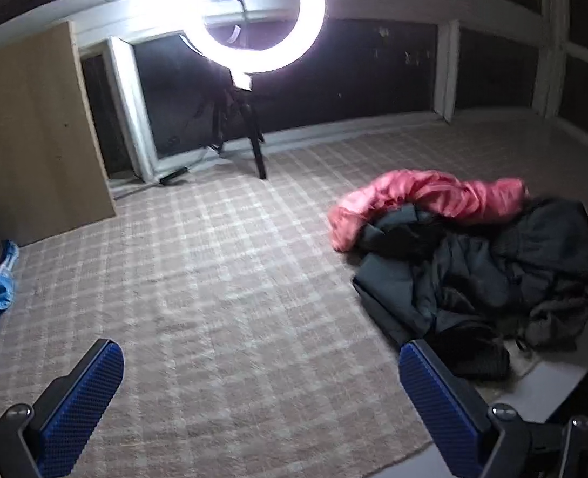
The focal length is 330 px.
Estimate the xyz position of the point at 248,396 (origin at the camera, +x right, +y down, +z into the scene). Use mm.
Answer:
(-36, 135, 259)

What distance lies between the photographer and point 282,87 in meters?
0.70

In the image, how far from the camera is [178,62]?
0.57m

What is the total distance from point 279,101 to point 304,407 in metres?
0.65

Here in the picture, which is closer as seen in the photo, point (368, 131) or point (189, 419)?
point (189, 419)

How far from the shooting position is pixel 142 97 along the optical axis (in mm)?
576

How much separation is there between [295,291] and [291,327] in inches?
1.88

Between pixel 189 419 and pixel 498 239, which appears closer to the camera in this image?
pixel 189 419

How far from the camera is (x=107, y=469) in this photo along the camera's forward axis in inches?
7.55

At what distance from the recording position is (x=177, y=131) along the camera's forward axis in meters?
0.66

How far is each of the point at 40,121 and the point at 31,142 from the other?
4.0cm

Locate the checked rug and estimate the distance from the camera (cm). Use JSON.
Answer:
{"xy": [247, 295], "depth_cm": 35.3}

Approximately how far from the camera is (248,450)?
220 mm

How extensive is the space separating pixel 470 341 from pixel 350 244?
18.5 centimetres

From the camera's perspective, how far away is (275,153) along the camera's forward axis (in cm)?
64.0

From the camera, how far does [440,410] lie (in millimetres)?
75

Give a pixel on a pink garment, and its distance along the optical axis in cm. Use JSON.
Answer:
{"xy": [425, 197], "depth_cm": 42.1}

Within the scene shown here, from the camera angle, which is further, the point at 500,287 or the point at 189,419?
the point at 500,287

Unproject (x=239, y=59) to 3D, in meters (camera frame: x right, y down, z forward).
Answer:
(-0.086, -0.307, 0.500)
